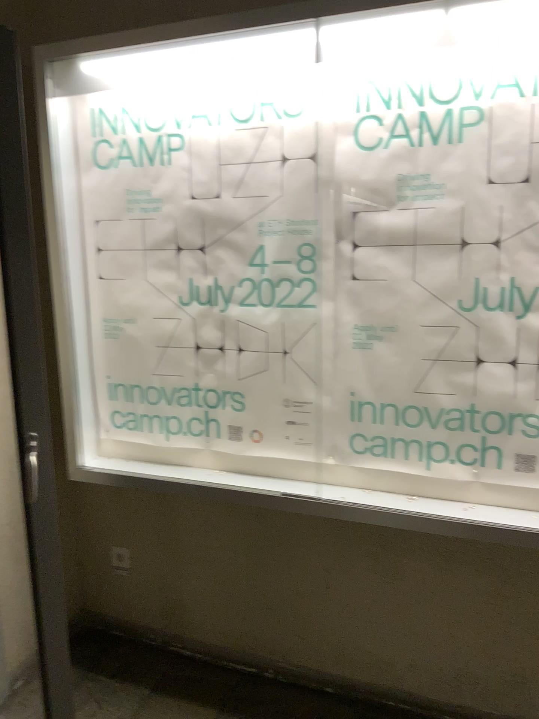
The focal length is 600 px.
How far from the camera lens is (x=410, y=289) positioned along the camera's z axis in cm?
179

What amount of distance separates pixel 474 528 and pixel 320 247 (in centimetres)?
98

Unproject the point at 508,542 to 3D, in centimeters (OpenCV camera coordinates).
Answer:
(73, 58, 182)

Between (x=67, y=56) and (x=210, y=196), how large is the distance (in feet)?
2.32

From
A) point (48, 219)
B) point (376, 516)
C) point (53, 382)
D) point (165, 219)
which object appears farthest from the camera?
point (48, 219)

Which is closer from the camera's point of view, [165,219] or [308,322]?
[308,322]

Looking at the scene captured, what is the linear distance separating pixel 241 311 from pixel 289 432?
0.43 metres

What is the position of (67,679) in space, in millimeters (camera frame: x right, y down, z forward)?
(-590, 963, 1760)

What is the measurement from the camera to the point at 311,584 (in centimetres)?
212

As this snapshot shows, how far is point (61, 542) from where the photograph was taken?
246 cm

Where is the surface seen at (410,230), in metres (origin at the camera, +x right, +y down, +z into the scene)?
(0.42, -0.36, 1.76)

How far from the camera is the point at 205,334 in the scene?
81.3 inches

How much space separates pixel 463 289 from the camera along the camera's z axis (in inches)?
68.0

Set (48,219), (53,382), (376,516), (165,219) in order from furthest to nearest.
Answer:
(48,219) > (165,219) > (376,516) > (53,382)

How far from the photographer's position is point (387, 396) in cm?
187

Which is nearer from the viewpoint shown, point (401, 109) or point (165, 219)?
point (401, 109)

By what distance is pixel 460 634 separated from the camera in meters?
1.94

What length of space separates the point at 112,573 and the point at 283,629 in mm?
745

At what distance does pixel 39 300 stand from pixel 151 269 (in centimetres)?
55

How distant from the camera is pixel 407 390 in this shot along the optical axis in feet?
6.05

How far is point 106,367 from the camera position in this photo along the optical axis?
7.33 ft

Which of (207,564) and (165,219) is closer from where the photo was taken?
(165,219)

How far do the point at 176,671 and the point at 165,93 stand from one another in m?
2.06
